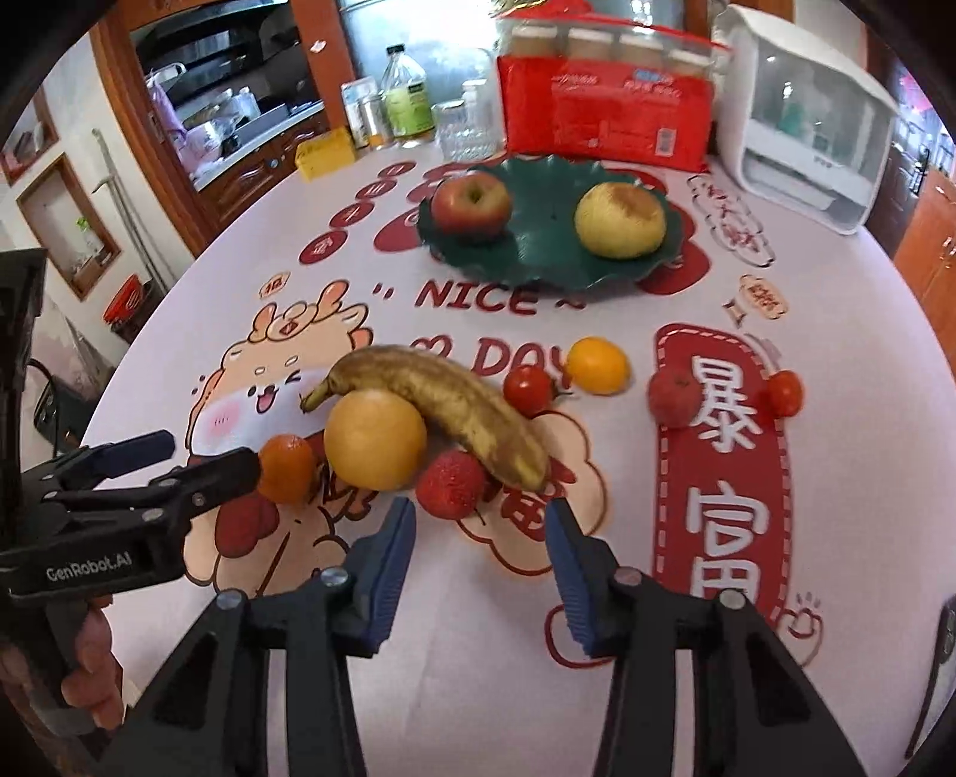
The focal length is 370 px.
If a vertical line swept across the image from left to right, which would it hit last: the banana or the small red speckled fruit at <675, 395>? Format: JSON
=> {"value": "the small red speckled fruit"}
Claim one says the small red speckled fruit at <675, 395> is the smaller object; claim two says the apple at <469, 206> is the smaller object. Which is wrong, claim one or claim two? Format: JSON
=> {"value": "claim two"}
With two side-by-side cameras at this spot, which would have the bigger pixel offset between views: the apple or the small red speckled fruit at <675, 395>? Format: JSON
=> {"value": "the small red speckled fruit"}
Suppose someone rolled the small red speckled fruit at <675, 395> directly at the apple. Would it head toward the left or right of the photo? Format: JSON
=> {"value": "left"}
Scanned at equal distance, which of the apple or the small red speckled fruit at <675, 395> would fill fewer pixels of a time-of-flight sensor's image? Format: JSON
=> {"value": "the small red speckled fruit"}
